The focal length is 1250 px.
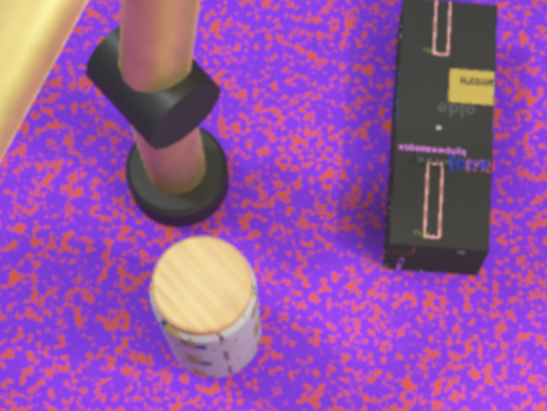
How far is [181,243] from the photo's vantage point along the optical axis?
83.9cm

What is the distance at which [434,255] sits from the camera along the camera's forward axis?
937mm

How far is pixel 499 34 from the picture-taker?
1049 millimetres

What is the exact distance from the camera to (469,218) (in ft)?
3.030

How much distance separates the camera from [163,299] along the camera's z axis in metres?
0.827

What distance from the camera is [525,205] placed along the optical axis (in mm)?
999

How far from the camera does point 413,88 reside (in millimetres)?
958

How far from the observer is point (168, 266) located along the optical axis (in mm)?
835
